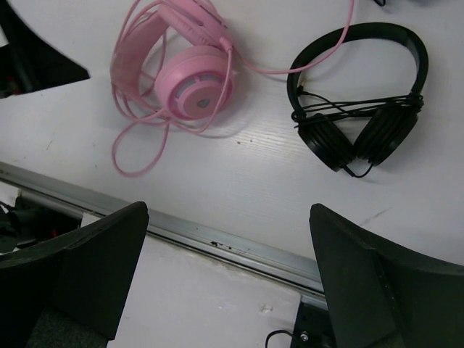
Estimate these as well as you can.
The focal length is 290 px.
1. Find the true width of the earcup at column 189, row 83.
0.076 meters
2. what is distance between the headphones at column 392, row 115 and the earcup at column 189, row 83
0.223 meters
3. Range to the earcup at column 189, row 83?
0.338 meters
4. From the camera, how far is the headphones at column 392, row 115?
0.275 meters
